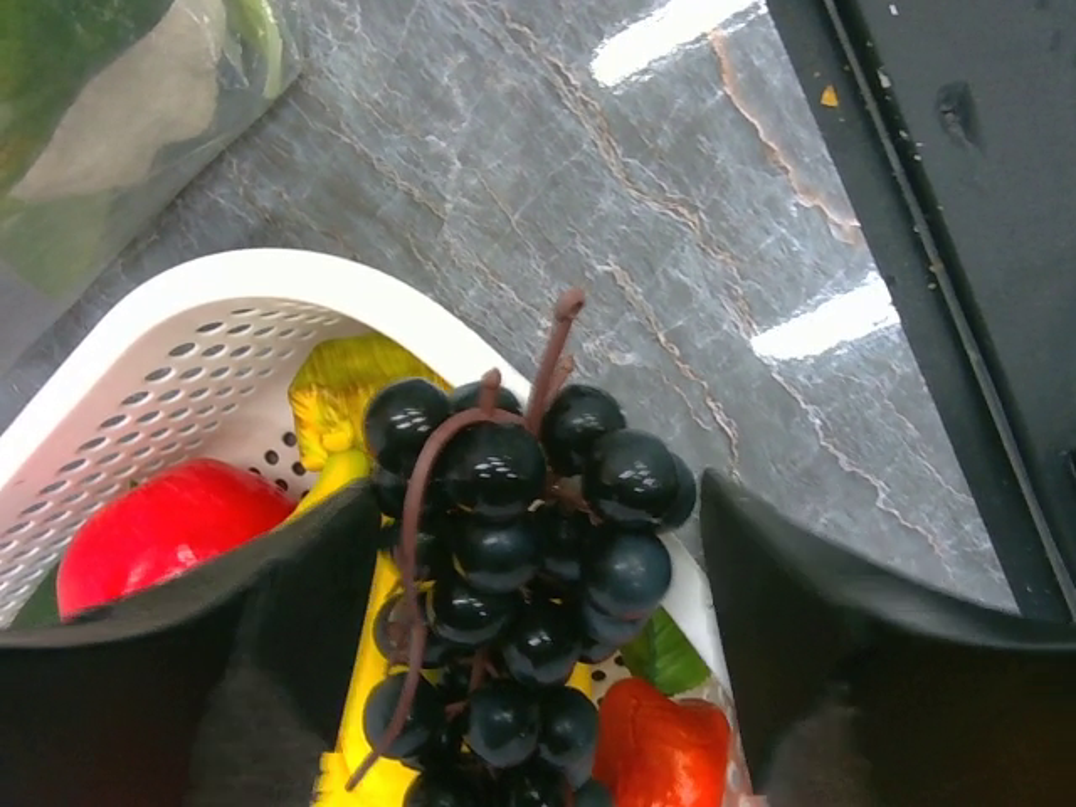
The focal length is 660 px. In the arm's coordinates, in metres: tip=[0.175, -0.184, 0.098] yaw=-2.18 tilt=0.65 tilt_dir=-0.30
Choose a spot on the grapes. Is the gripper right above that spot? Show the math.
Grapes: pixel (505, 572)
Spot straight below the gripper: (540, 488)
Error right in the picture ≈ -0.002 m
Error up in the picture ≈ -0.009 m
Picture right, in the arm's axes = (cos(yaw), sin(yaw)) = (cos(-2.18), sin(-2.18)) = (-0.572, -0.820)
Picture up, in the arm's axes = (-sin(yaw), cos(yaw)) = (0.820, -0.572)
Move = error right × picture right + error up × picture up = -0.002 × (-0.572, -0.820) + (-0.009) × (0.820, -0.572) = (-0.006, 0.007) m
Goal = tip + move = (0.175, -0.184) + (-0.006, 0.007) = (0.169, -0.177) m
Length of the move = √((-0.006)² + 0.007²) = 0.009 m
Lined up (within 0.02 m)? 0.009 < 0.02, so yes
